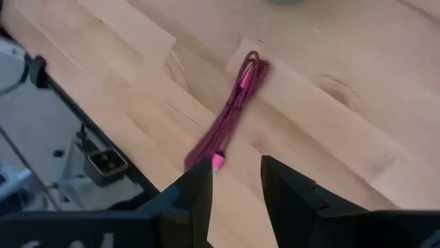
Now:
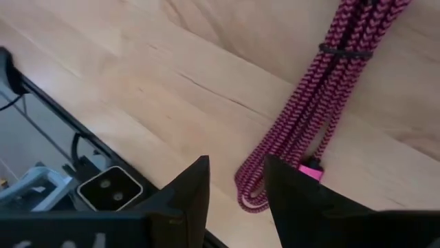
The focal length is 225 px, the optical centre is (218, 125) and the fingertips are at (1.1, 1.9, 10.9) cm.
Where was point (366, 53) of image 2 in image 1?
[240, 108]
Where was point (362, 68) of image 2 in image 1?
[239, 114]
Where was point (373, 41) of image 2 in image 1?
[242, 104]
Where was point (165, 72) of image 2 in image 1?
[158, 98]
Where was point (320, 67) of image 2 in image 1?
[224, 111]
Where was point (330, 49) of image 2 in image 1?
[228, 105]
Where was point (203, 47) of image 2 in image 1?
[180, 91]
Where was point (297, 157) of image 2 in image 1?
[214, 150]
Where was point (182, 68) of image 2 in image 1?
[167, 98]
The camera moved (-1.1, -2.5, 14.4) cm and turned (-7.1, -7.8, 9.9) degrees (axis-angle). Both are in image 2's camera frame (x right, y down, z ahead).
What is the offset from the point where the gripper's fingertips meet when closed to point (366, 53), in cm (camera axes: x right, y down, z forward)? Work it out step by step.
Match in image 1: (240, 108)
Lens distortion: small
Corrected for the turn = (240, 108) rotated by (7.1, 7.8, -9.9) degrees = (266, 73)
Shift in x = 266 - 366 = -100 px
Pixels from centre = 266 - 218 = 48 px
Depth = (focal length · move right - pixels from centre · move ahead) / shift = (225 · (-1.1) - 48 · 14.4) / (-100) = (-247.5 - 691.2) / (-100) = -938.7 / (-100) = 9.4 cm
Right of the camera ≈ 6.3 cm
Down from the camera ≈ -3.1 cm
Offset = (right, down, depth) - fingertips = (6.3, -3.1, 9.4) - (1.1, 1.9, 10.9) = (5.2, -5.0, -1.5) cm
If I closed now, would that point be between the fingertips? no
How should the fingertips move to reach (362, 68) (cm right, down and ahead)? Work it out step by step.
Match in image 1: (239, 114)
Lens distortion: small
Corrected for the turn = (239, 114) rotated by (7.1, 7.8, -9.9) degrees = (266, 79)
Shift in x = 266 - 362 = -96 px
Pixels from centre = 266 - 218 = 48 px
Depth = (focal length · move right - pixels from centre · move ahead) / shift = (225 · (-1.1) - 48 · 14.4) / (-96) = (-247.5 - 691.2) / (-96) = -938.7 / (-96) = 9.8 cm
Right of the camera = (x - centre x) · depth / focal length = (362 - 218) · 9.8 / 225 = 6.3 cm
Down from the camera = (y - centre y) · depth / focal length = (68 - 125) · 9.8 / 225 = -2.5 cm
Offset = (right, down, depth) - fingertips = (6.3, -2.5, 9.8) - (1.1, 1.9, 10.9) = (5.2, -4.4, -1.1) cm
If I closed now, would that point be between the fingertips? no
